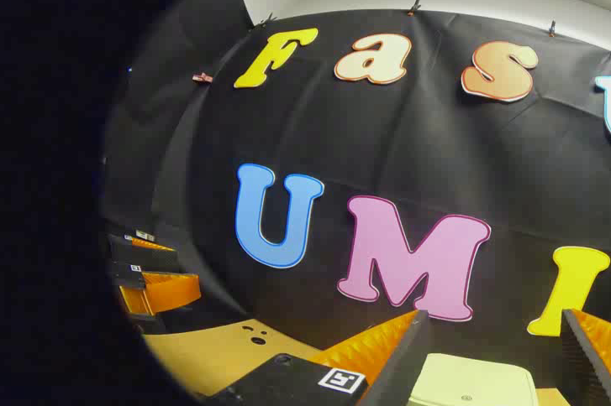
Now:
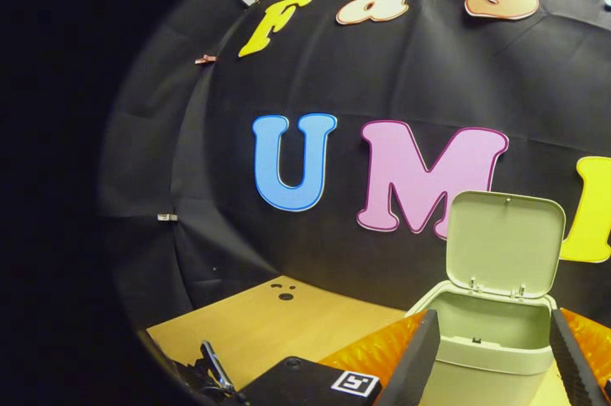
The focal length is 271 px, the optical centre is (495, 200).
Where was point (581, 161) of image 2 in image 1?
[557, 250]
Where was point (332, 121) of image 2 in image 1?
[319, 186]
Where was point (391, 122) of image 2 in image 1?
[378, 198]
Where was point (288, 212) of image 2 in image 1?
[267, 266]
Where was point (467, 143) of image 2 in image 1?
[451, 229]
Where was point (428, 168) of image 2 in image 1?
[411, 249]
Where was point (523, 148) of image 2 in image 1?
[503, 237]
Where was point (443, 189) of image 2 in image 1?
[425, 270]
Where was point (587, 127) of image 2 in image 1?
[565, 219]
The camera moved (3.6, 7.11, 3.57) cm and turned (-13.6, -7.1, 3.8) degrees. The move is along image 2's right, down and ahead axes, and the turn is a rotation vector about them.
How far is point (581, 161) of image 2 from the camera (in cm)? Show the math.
Same point in image 1: (557, 250)
Lens distortion: too large to triangulate
Depth ≈ 57.5 cm
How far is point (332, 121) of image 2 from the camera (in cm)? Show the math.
Same point in image 1: (319, 186)
Lens distortion: too large to triangulate
Depth ≈ 55.7 cm
